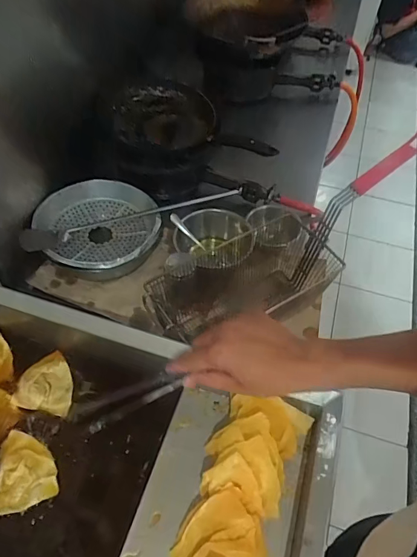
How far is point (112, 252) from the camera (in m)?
0.886
